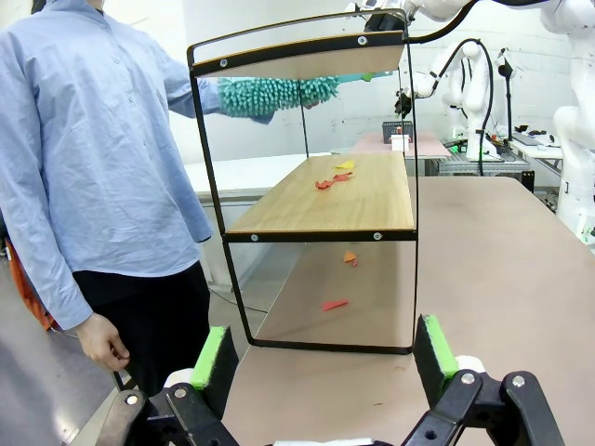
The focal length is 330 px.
[request] Give me the range from the camera to the surface at 199,423. Answer in centimetres. Round it. Format: JSON
[reply] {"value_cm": 8}
[request] What's the distance to the surface at 130,312 from the camera position in centimetres? Round it. Format: JSON
[reply] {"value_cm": 55}
[request] Of the two, the surface at 519,131 and the surface at 318,160, which one is farther back? Format: JSON
[reply] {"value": "surface at 519,131"}
[request] From the camera, how far is the surface at 41,59 in centimetres? Round it. Format: JSON
[reply] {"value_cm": 33}
[request] distance camera the surface at 173,190
Answer in centimetres. Round it. Format: JSON
[reply] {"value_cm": 62}
